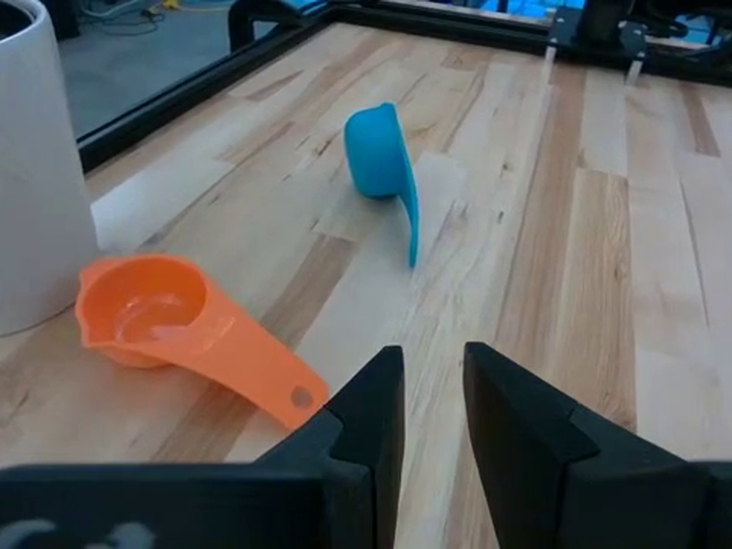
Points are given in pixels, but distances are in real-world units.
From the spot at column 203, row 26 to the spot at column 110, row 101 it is 1.271 m.
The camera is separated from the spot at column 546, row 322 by 0.285 m.
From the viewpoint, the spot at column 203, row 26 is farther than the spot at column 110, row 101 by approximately 0.948 m.
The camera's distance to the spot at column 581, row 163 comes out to 0.432 m.
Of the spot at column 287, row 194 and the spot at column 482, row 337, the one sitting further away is the spot at column 287, row 194.
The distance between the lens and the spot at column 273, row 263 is 0.319 m.
